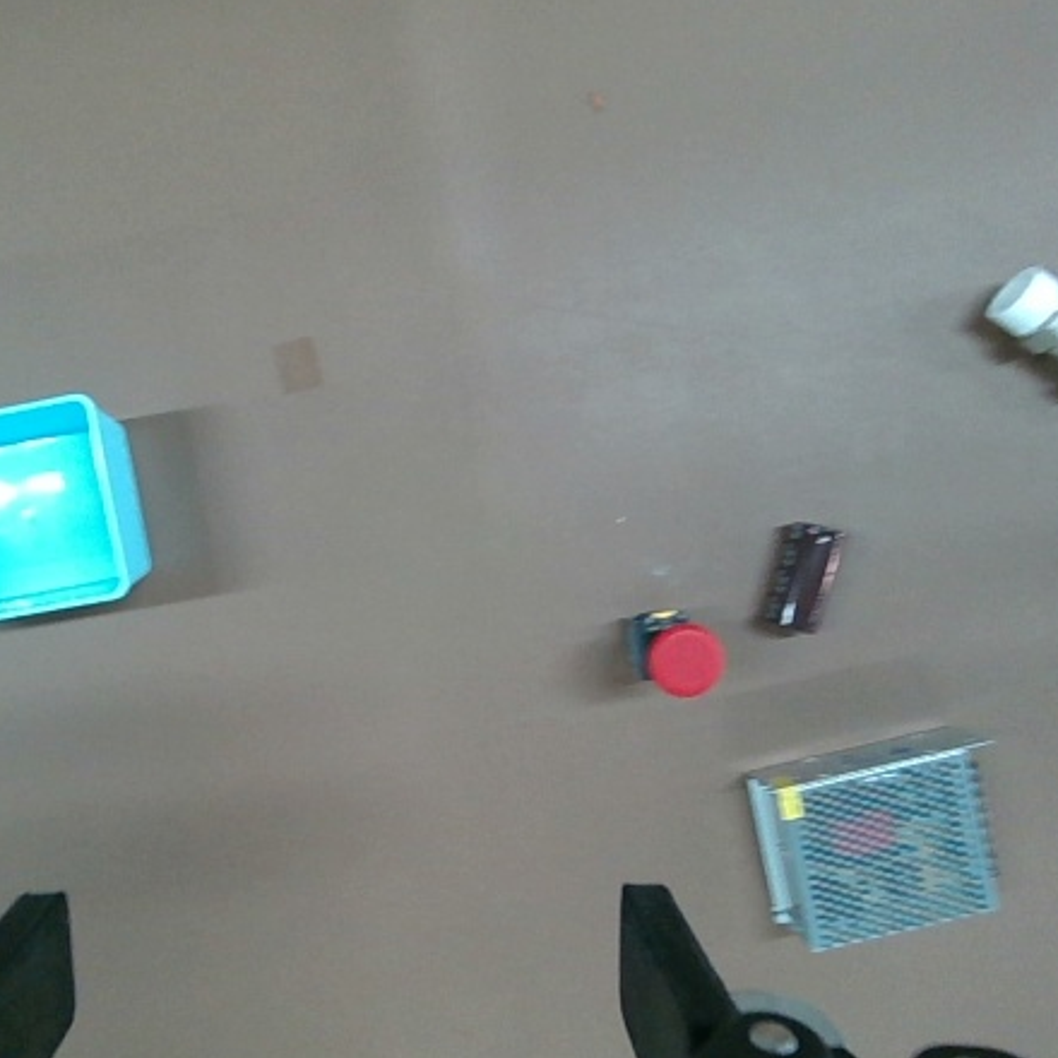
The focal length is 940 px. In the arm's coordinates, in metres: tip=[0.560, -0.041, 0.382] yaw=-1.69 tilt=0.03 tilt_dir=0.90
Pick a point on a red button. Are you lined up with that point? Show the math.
Red button: pixel (686, 657)
Going straight down, the gripper lands at: (411, 616)
Error right in the picture ≈ 0.144 m
Error up in the picture ≈ -0.014 m
Picture right, in the arm's axes = (cos(yaw), sin(yaw)) = (cos(-1.69), sin(-1.69)) = (-0.119, -0.993)
Picture up, in the arm's axes = (-sin(yaw), cos(yaw)) = (0.993, -0.119)
Move = error right × picture right + error up × picture up = 0.144 × (-0.119, -0.993) + (-0.014) × (0.993, -0.119) = (-0.031, -0.141) m
New position = tip + move = (0.560, -0.041) + (-0.031, -0.141) = (0.529, -0.182) m
Distance to move = √((-0.031)² + (-0.141)²) = 0.144 m
Lined up (within 0.02 m)? 0.144 ≥ 0.02, so no
